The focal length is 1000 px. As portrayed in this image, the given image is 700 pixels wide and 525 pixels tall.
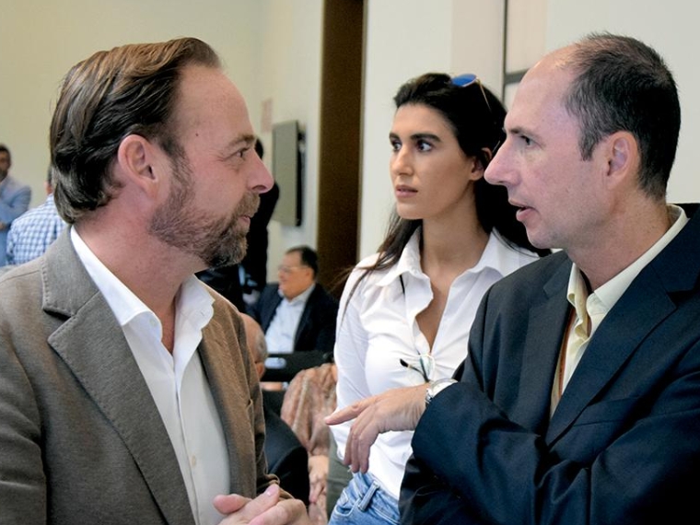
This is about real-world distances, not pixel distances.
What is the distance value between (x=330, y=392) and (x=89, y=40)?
9.51 m

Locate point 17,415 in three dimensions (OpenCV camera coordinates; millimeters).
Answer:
(-440, 203, 1353)

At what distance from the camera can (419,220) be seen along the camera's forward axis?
2757 mm

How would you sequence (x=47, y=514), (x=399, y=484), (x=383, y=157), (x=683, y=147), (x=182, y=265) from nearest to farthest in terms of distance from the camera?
(x=47, y=514)
(x=182, y=265)
(x=399, y=484)
(x=683, y=147)
(x=383, y=157)

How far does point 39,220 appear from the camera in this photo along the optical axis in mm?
5462

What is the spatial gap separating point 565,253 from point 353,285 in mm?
919

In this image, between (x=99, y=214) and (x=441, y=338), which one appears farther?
(x=441, y=338)

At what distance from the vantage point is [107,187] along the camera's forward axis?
1614mm

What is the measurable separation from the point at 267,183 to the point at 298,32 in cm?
883

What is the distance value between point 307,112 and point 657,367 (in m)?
8.55

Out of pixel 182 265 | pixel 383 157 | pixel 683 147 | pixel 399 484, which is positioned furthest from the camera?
pixel 383 157

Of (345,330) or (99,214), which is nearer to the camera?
(99,214)

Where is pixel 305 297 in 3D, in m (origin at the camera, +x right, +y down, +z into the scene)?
(-0.28, 0.22, 6.33)

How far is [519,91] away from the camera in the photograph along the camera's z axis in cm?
179

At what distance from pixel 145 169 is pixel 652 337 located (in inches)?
34.1

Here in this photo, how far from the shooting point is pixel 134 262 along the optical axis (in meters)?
1.63

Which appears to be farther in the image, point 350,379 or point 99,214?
point 350,379

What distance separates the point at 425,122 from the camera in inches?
107

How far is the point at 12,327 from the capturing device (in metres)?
1.42

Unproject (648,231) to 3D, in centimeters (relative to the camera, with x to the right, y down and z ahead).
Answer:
(53, -5, 173)

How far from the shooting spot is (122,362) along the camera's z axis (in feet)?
4.95

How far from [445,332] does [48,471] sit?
1.27 metres

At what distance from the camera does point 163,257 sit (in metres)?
1.65
